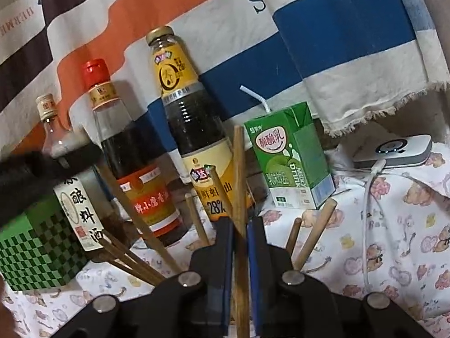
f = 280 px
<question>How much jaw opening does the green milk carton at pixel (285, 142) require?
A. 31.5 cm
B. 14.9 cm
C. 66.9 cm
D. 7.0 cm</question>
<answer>D. 7.0 cm</answer>
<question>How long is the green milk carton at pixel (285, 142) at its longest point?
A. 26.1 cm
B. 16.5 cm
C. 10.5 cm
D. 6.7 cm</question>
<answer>C. 10.5 cm</answer>
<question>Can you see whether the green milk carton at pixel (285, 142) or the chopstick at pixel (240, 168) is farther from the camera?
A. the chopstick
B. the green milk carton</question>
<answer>B. the green milk carton</answer>
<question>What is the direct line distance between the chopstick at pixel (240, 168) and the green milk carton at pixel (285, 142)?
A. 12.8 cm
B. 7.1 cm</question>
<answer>A. 12.8 cm</answer>
